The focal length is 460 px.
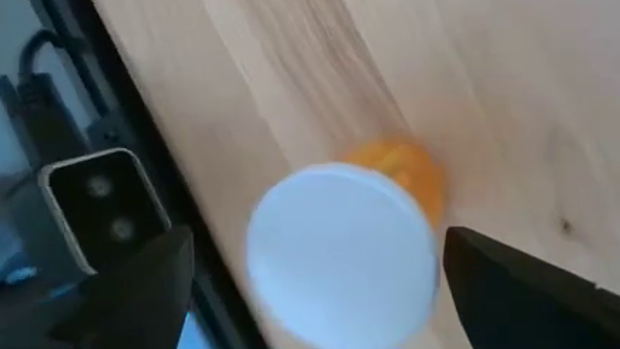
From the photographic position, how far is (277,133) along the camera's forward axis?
0.593 ft

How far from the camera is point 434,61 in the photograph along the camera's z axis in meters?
0.154

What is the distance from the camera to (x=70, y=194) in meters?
0.160

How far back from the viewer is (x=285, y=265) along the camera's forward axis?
0.369 ft

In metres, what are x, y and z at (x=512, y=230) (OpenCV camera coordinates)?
(0.067, 0.018, 0.158)

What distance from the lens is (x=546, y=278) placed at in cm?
7.9

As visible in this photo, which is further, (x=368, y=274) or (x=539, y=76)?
(x=539, y=76)

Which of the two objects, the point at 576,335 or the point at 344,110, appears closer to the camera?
the point at 576,335

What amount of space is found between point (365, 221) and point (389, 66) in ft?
0.243

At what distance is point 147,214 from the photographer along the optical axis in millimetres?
184

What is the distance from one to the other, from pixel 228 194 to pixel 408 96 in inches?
3.33

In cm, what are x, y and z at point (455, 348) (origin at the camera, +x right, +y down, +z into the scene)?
(5.4, 6.4, 17.5)

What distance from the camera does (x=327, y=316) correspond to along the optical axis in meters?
0.111

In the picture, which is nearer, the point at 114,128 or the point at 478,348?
the point at 478,348

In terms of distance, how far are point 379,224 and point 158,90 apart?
13.2 centimetres

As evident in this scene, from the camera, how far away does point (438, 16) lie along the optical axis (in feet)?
0.494

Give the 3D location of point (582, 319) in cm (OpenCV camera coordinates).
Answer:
(3.9, 2.1, 6.9)

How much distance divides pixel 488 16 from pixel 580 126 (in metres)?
0.043

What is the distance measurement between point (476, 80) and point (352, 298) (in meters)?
0.085

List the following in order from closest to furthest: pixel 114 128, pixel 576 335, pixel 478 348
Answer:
pixel 576 335
pixel 478 348
pixel 114 128

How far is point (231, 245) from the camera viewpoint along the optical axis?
7.98 inches

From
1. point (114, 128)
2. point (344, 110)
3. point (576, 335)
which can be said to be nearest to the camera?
point (576, 335)

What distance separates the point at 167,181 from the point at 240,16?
77 mm
